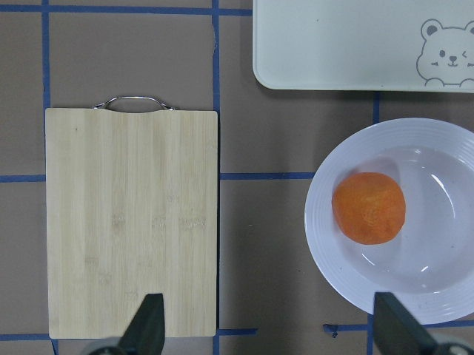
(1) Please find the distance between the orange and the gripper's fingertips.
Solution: 32.9 centimeters
